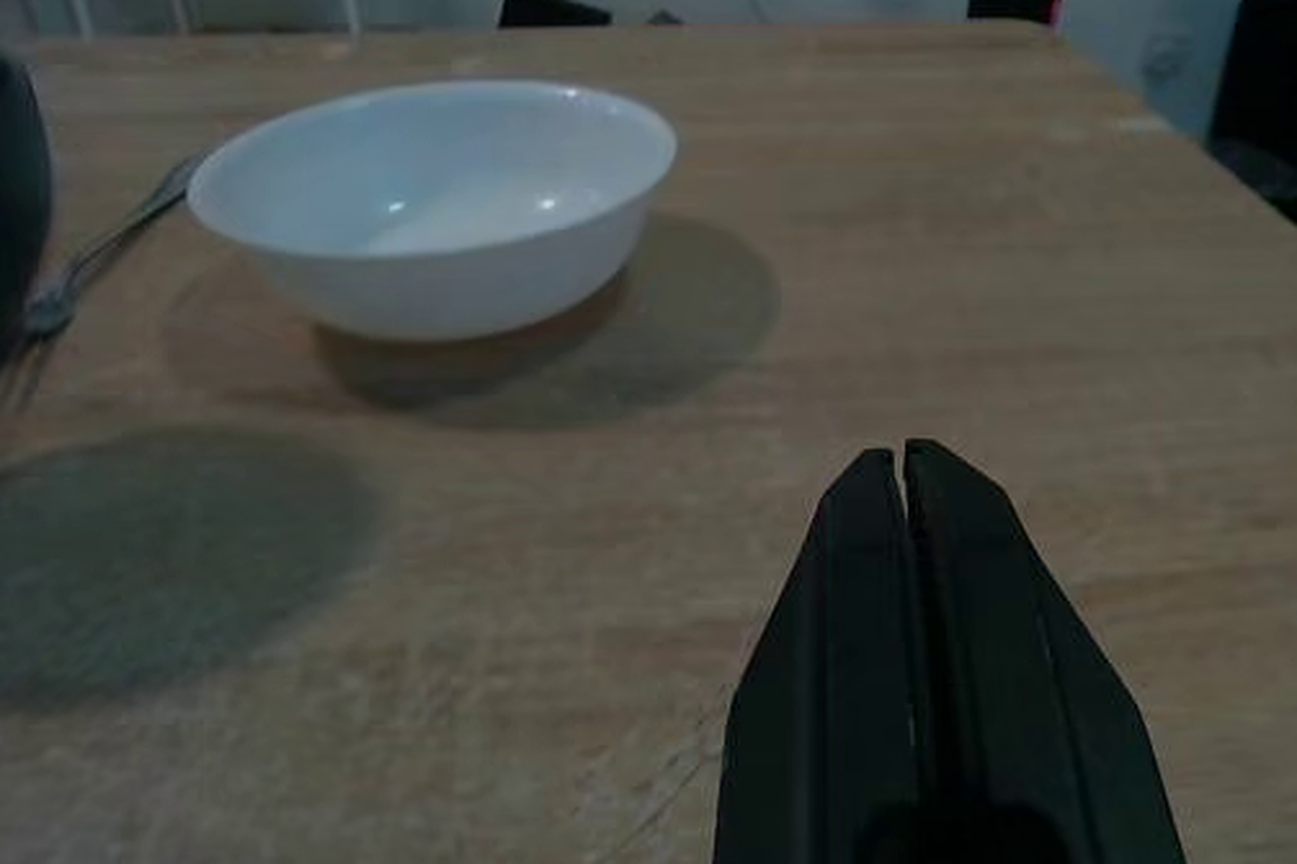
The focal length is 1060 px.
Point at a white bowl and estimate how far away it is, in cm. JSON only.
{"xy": [439, 210], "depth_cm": 39.0}
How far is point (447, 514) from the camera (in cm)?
26.1
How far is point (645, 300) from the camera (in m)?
0.354
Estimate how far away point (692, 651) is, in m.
0.223
